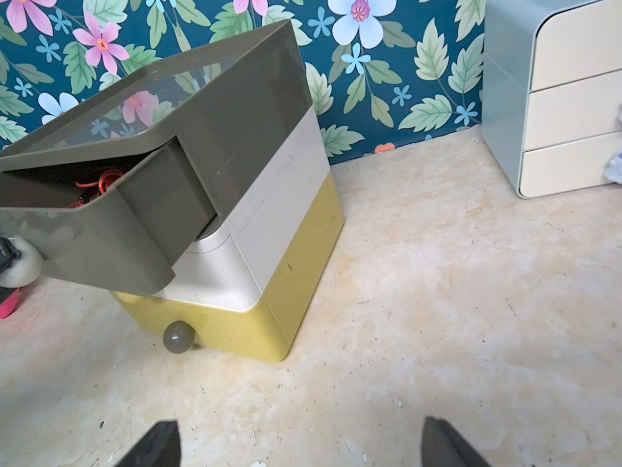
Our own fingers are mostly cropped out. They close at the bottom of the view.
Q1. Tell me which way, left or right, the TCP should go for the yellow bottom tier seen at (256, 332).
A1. left

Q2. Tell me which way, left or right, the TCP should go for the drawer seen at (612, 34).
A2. right

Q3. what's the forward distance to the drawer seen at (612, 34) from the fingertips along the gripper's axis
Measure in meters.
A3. 0.244m

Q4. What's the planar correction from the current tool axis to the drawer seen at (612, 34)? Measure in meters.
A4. right by 0.248m, then up by 0.108m

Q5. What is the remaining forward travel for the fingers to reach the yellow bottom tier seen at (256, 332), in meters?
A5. 0.160m

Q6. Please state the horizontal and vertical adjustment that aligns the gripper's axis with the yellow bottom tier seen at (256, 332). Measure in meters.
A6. left by 0.030m, then down by 0.099m

